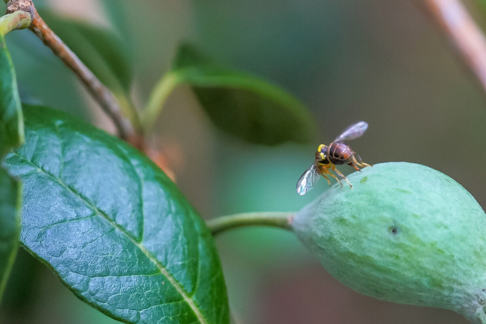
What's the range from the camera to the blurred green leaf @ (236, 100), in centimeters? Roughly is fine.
9
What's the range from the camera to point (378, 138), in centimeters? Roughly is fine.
13
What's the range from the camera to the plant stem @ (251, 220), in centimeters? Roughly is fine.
6
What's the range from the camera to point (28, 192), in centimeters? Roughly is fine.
5
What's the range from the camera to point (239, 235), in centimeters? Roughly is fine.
11
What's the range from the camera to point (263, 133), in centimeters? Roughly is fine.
10
